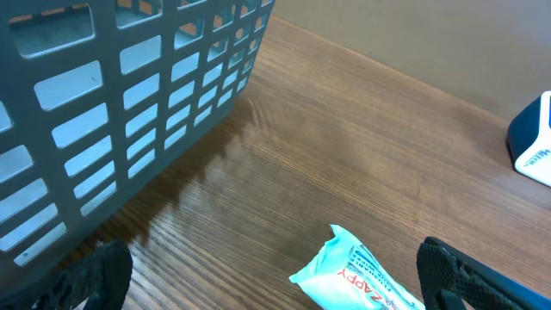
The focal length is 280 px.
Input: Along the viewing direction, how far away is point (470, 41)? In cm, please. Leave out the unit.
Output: 48.6
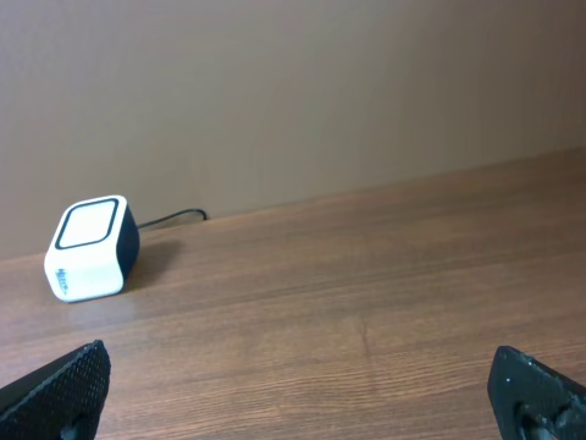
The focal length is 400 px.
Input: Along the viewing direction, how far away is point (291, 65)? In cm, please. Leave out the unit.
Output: 55.1
